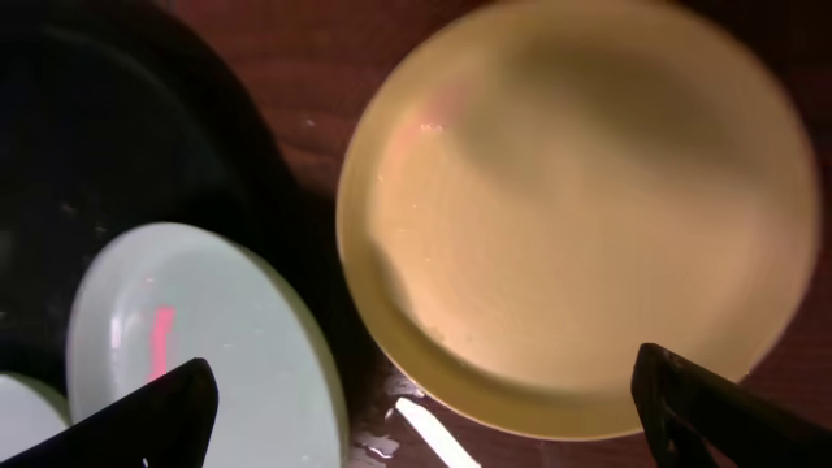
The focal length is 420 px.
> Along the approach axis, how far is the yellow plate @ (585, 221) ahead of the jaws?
100 millimeters in the pointing direction.
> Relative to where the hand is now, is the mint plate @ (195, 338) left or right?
Left, judging by the image.
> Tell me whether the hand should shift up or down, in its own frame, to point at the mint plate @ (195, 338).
It's down in the gripper's frame.
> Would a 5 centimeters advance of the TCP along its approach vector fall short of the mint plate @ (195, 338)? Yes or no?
Yes.
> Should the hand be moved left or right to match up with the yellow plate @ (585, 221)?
Should be right.
